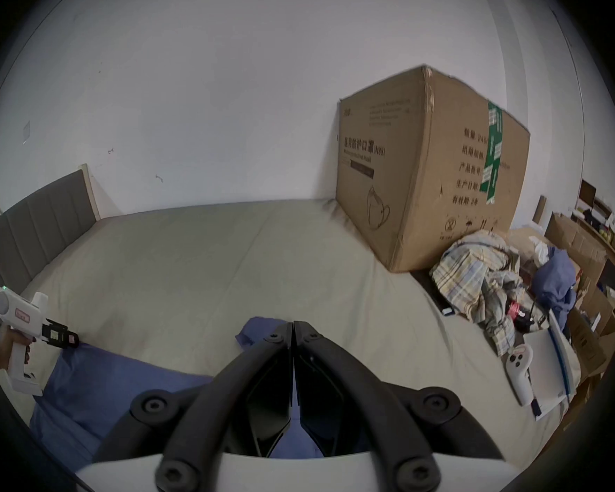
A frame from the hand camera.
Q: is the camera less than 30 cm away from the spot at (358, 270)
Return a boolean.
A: false
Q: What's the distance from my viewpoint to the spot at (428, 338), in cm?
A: ~30 cm
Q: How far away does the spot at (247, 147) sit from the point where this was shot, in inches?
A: ~32 in
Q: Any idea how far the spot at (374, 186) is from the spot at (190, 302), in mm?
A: ~571 mm
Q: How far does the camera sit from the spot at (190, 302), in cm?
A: ~36 cm
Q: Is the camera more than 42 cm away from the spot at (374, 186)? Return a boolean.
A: true
